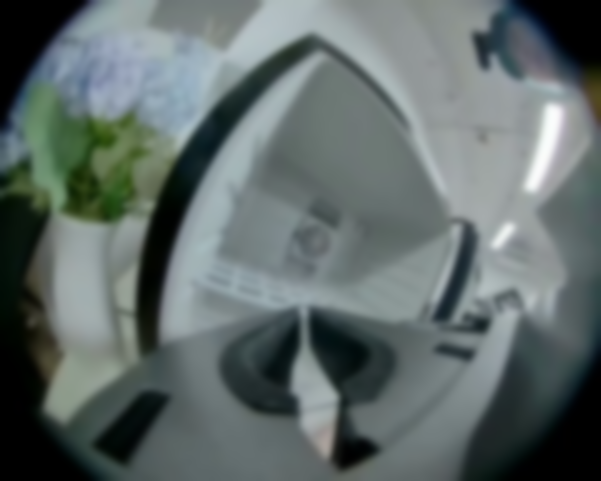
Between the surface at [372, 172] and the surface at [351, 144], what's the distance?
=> Somewhere around 61 millimeters.
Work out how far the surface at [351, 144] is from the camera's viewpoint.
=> The camera is 166 millimeters from the surface at [351, 144].
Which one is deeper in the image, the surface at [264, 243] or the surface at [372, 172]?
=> The surface at [264, 243], it's more distant.
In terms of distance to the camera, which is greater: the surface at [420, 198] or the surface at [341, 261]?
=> The surface at [341, 261] lies farther out.
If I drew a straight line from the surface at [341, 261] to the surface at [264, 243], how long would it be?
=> They're about 209 millimeters apart.
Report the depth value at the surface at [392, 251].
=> Looks like 319 millimeters.
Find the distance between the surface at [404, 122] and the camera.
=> Around 108 millimeters.
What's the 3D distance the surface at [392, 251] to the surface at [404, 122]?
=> My estimate is 288 millimeters.
